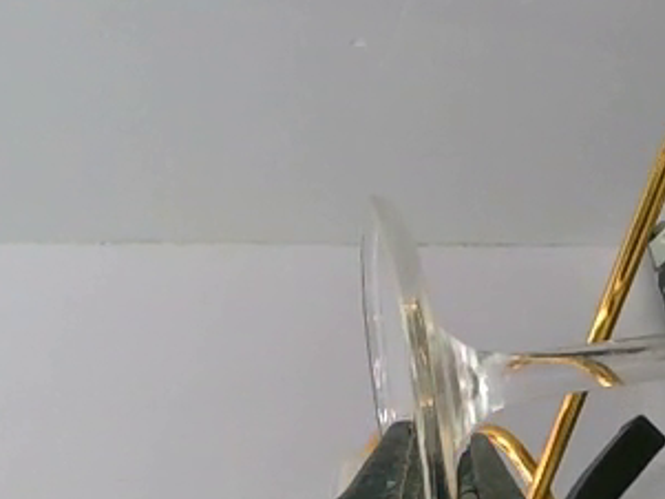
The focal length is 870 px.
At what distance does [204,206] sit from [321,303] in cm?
9.5

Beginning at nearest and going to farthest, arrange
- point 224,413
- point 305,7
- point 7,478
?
point 305,7, point 7,478, point 224,413

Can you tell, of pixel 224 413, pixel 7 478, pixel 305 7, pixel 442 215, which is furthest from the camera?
pixel 442 215

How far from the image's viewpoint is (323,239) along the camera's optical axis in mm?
583

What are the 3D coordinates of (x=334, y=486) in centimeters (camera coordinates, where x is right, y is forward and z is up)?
(0.1, 50.5, -14.0)

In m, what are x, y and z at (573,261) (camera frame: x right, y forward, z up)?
(0.177, 0.625, -0.009)

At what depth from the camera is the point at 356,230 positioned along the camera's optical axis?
579 mm

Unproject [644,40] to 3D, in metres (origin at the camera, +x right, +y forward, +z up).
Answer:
(0.163, 0.446, 0.109)

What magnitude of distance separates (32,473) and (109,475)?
39mm

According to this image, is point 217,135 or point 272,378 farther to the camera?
point 272,378

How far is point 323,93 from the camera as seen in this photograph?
467mm

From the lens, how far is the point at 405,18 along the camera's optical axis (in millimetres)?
426

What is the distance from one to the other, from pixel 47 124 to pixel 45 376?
14.0cm

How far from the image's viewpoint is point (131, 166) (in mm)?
501

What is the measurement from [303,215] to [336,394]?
11.5cm

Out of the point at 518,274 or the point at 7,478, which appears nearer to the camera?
the point at 7,478

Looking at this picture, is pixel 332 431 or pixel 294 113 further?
pixel 332 431

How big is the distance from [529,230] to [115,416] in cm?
29.9

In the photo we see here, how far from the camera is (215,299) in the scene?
551 mm

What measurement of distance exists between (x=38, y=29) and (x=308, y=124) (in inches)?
5.50

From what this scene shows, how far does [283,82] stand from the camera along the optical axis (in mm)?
458

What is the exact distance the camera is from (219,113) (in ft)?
1.554

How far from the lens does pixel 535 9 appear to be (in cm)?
42.6
